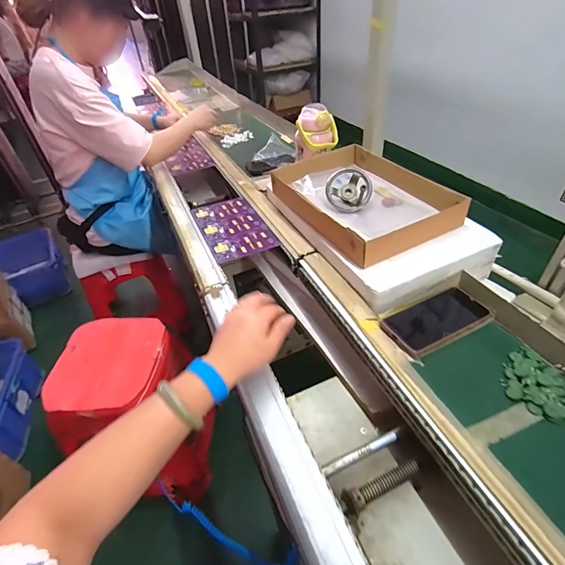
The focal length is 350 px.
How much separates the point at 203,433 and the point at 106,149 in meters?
0.928

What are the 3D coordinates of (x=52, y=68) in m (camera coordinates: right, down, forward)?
(-0.626, -0.583, 0.941)

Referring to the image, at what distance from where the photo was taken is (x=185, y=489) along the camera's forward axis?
104.6 cm

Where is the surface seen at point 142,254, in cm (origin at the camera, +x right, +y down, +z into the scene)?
(-54.9, -11.1, 135.7)

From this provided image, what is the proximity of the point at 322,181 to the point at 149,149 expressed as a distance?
560mm

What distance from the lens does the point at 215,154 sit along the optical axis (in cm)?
118.2

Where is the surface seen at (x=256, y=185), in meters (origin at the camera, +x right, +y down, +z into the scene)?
(-0.073, -0.269, 0.957)

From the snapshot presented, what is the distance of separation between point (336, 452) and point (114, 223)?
3.579 ft

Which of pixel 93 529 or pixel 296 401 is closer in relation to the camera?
pixel 93 529

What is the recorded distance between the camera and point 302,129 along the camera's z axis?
3.003 ft

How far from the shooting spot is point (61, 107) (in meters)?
0.958

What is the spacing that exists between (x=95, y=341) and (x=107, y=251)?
0.487 m

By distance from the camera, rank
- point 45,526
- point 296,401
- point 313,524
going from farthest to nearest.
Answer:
point 296,401
point 313,524
point 45,526

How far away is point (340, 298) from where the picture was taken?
0.602 meters

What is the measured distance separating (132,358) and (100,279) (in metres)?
0.592

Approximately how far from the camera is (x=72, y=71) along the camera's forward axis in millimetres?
965

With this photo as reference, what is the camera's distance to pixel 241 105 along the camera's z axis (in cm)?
168.3

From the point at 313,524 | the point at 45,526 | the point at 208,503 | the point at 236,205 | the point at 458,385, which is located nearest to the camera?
the point at 45,526

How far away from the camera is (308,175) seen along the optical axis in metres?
0.830

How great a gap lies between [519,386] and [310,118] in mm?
760

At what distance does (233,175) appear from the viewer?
102.8cm

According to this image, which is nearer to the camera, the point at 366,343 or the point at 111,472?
the point at 111,472

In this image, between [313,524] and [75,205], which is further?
[75,205]
